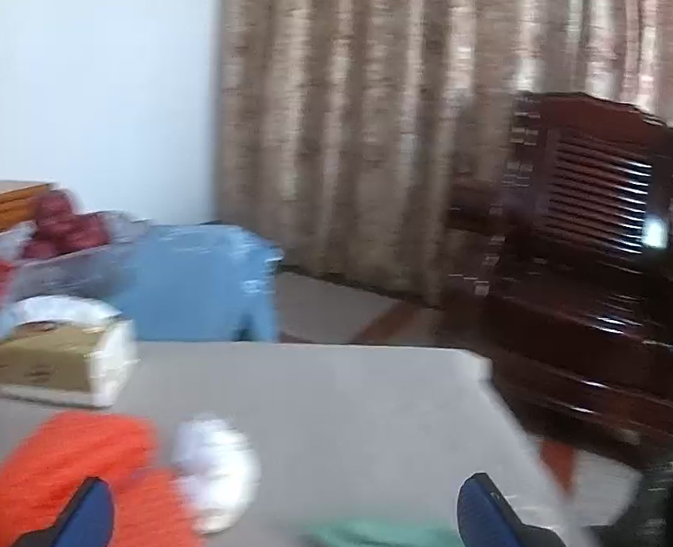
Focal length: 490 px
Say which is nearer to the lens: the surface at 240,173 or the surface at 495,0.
The surface at 495,0
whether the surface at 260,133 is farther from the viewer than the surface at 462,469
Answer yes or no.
Yes
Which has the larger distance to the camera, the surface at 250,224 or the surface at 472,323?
The surface at 250,224
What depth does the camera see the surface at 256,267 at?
1.01 m
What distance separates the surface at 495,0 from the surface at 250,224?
1.63 m
